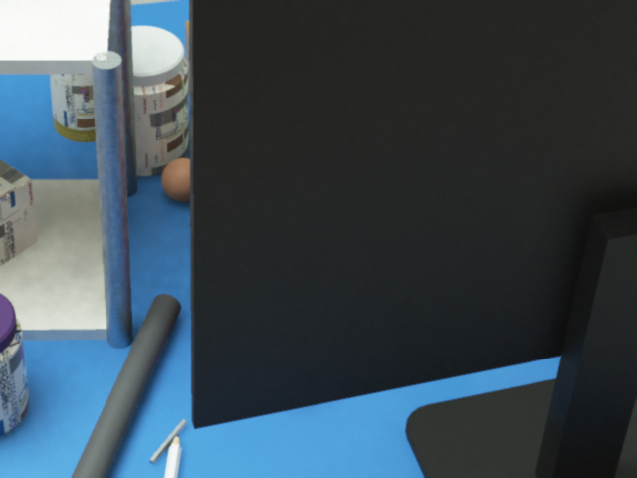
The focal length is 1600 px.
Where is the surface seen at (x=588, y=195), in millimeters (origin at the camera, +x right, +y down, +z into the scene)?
(178, -29, 1053)

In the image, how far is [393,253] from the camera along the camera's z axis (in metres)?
1.034

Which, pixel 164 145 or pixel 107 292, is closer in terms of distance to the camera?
pixel 107 292

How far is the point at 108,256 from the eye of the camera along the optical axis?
126.6 centimetres

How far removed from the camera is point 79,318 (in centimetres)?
134.2

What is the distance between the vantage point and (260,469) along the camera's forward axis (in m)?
1.249

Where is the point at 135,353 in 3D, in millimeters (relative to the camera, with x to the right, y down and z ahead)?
(-148, 93, 1300)

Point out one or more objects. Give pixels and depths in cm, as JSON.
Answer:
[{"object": "ball", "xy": [177, 179], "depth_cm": 144.9}]

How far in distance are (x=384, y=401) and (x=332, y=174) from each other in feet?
1.249

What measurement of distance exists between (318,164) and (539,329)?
25.4 cm

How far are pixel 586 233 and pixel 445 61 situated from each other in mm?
203

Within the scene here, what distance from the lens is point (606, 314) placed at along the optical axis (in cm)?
109.9

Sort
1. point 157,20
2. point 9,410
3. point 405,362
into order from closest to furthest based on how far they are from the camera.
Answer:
point 405,362
point 9,410
point 157,20

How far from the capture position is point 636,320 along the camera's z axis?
1.114 meters

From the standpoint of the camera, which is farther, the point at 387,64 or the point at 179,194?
the point at 179,194

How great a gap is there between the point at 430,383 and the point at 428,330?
0.237m

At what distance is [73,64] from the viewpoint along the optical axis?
3.773 ft

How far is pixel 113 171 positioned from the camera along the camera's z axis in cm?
120.7
